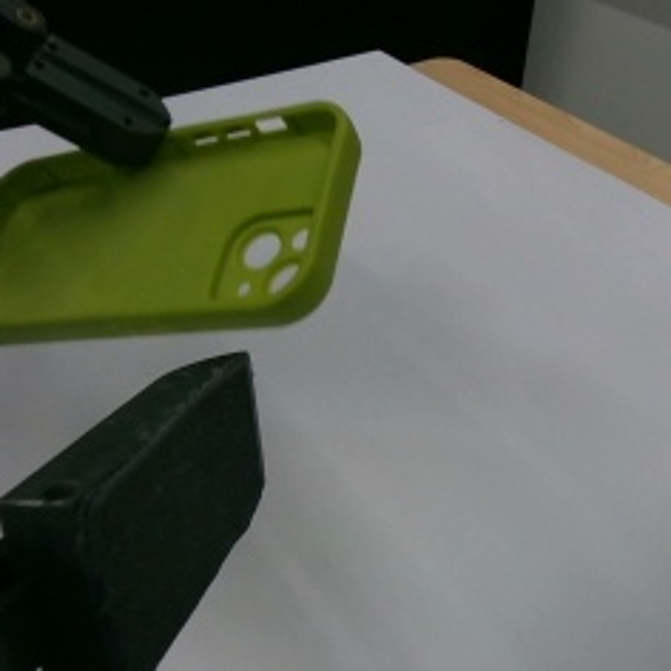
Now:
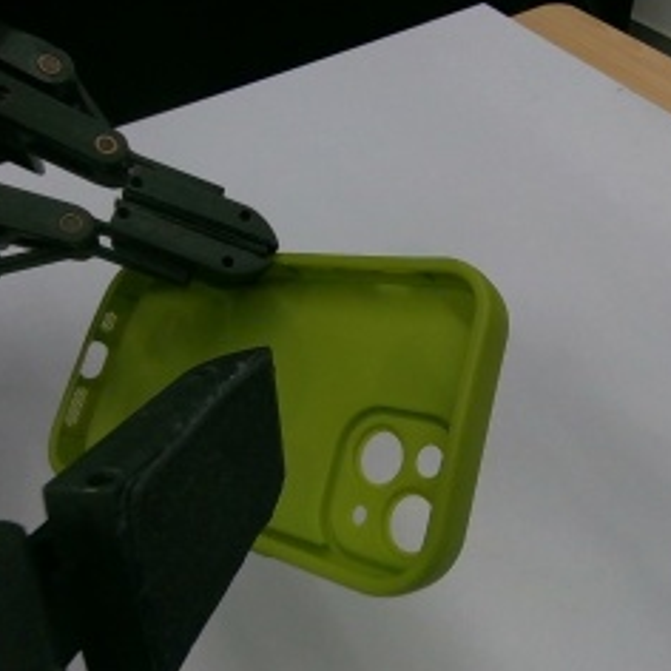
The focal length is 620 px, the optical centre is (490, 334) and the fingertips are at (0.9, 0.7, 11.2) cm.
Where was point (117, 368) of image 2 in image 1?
out of view
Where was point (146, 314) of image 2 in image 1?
[27, 213]
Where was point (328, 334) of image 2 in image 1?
[213, 181]
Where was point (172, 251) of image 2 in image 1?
[80, 102]
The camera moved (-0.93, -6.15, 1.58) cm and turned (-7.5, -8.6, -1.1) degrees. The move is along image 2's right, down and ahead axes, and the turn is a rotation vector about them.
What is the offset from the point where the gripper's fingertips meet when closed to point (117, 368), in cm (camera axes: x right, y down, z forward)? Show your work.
In image 1: out of view, so can't triangulate
Depth ≈ 20.6 cm
Right of the camera = (x - centre x) × depth / focal length = (117 - 490) × 20.6 / 620 = -12.4 cm
Down from the camera = (y - centre y) × depth / focal length = (368 - 334) × 20.6 / 620 = 1.1 cm
From the fingertips = (right, down, depth) - fingertips = (-12.4, 1.1, 20.6) - (0.9, 0.7, 11.2) = (-13.3, 0.4, 9.4) cm
Between the fingers? no
